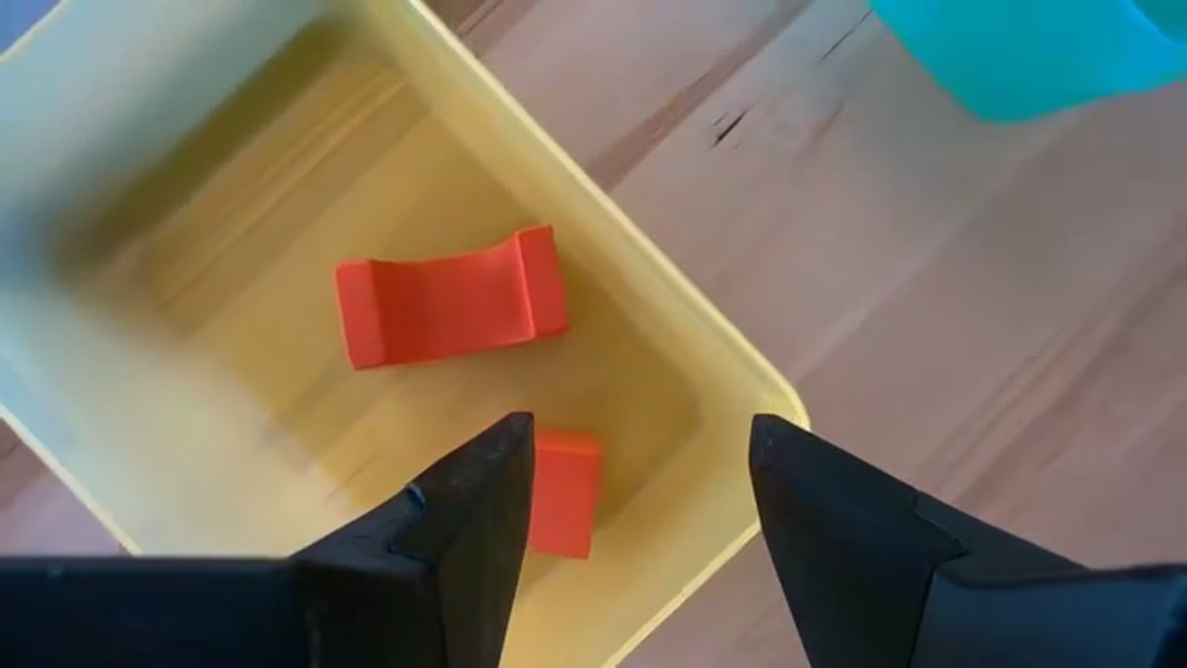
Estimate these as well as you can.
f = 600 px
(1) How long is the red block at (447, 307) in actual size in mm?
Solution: 60 mm
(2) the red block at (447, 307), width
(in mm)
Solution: 27 mm
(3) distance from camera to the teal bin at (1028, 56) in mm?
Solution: 162 mm
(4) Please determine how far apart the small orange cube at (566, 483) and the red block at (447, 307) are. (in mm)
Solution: 59 mm
